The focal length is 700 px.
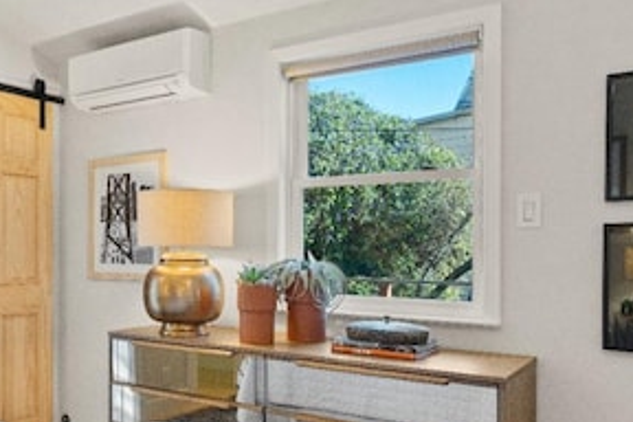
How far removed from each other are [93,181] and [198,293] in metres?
1.16

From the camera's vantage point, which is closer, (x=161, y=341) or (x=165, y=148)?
(x=161, y=341)

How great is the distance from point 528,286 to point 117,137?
2154 millimetres

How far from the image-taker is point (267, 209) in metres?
3.24

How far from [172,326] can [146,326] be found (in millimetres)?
413

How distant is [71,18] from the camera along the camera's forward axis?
344 centimetres

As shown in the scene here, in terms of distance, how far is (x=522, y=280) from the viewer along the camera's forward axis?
2.75 metres

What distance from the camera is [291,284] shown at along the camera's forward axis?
2.78 metres

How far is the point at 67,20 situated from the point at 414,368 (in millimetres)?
2412

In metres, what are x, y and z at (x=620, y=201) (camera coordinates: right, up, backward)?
(0.97, 0.02, -2.59)

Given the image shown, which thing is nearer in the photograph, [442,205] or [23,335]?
[442,205]

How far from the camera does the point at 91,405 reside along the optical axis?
368 centimetres

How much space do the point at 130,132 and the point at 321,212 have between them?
45.6 inches

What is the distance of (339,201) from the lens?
3.20m

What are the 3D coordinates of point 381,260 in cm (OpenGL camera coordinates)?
(25, -21, -309)

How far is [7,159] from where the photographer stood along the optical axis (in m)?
3.53

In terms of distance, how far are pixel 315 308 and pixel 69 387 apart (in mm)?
1791

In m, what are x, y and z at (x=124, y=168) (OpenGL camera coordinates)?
(-1.03, 0.23, -3.65)

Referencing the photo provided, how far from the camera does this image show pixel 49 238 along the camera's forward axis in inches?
147

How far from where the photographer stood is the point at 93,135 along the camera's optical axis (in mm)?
3773
